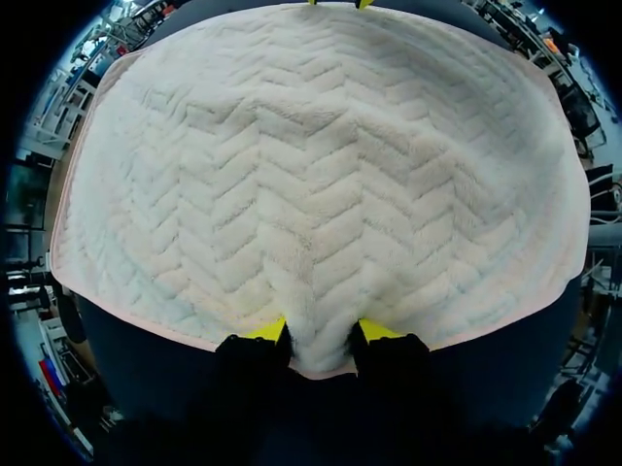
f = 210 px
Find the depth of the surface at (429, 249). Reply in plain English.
The surface at (429, 249) sits 10.0 cm from the camera.
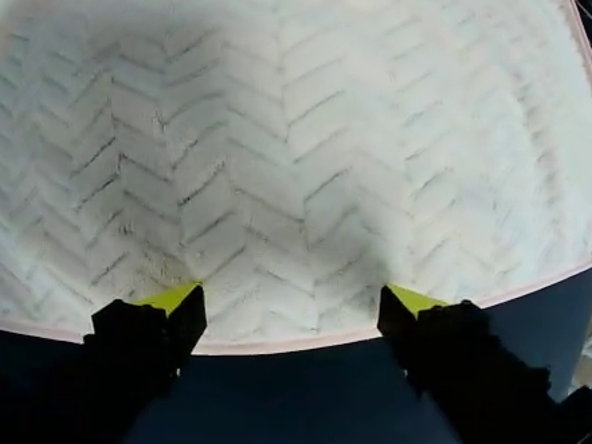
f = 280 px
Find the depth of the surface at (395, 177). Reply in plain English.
The surface at (395, 177) sits 11.7 cm from the camera.
